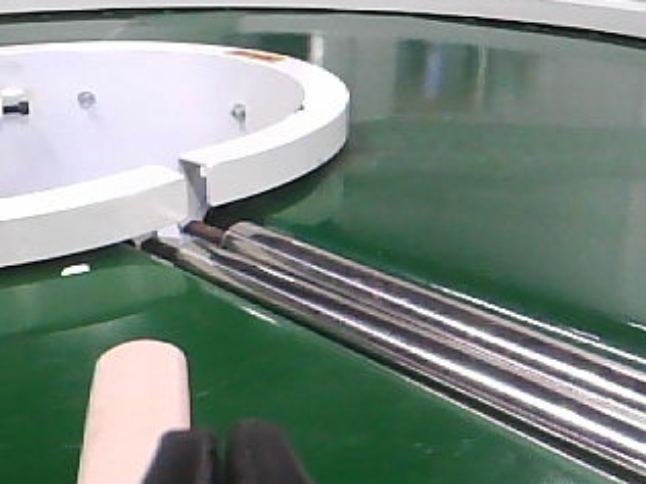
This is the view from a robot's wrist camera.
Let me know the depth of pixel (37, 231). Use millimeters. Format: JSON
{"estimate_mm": 621}

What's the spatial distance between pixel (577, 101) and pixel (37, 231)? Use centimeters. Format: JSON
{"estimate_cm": 61.5}

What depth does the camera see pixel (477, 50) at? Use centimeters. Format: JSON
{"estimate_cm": 129.2}

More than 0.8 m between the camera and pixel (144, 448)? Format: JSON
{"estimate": false}

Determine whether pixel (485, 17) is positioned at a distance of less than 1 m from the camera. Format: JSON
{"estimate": false}

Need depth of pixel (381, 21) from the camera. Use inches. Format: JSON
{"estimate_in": 59.7}

